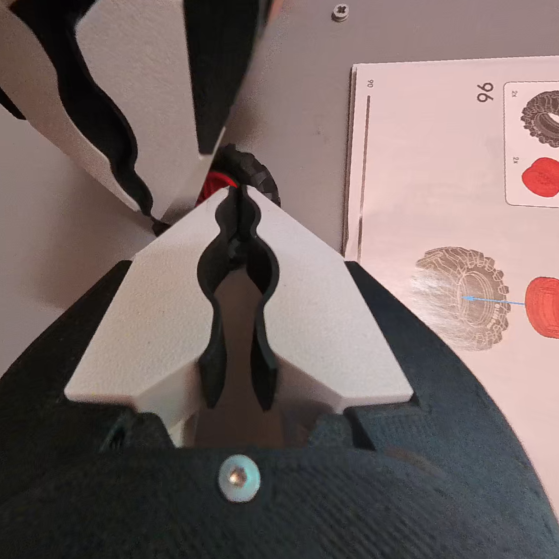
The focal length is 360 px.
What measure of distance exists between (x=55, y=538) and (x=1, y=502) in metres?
0.012

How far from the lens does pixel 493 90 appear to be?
0.157 m

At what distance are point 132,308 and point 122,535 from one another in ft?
0.138

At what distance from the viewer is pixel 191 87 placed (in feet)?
0.232

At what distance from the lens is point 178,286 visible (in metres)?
0.086

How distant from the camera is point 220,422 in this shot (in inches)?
6.59

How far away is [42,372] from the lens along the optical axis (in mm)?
66

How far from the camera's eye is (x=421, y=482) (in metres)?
0.057

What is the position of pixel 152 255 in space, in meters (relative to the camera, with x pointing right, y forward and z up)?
(-0.034, 0.093, 0.007)

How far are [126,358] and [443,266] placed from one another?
12.9cm

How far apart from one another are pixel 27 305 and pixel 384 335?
0.186 metres

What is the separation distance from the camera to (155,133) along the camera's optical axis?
0.085 meters

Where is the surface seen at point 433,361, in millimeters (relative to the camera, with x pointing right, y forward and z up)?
(29, 77, -15)

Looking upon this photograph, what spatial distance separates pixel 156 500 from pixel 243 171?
0.407ft

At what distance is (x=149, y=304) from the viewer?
0.264 feet

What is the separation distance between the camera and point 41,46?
68 mm

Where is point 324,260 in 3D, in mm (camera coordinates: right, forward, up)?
(11, 98, 6)
